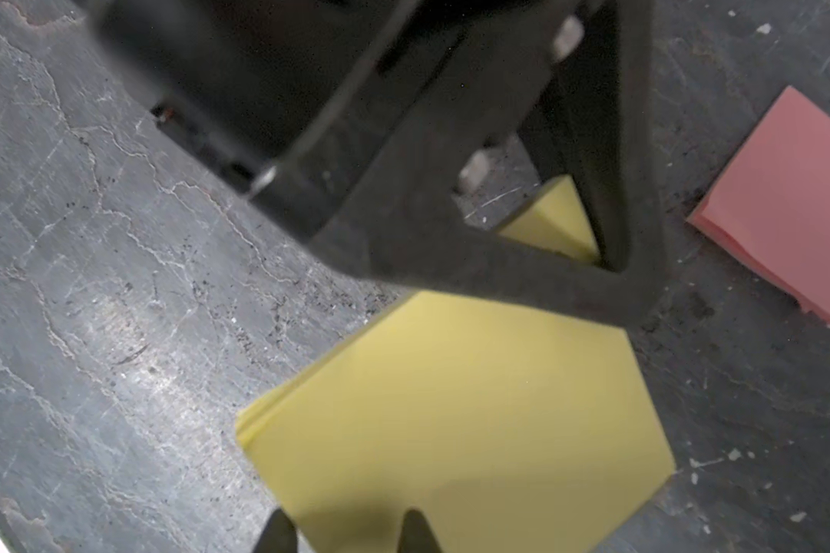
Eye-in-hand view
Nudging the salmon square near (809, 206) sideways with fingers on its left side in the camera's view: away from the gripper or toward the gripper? away from the gripper
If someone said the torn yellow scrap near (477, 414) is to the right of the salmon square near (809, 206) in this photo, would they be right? no
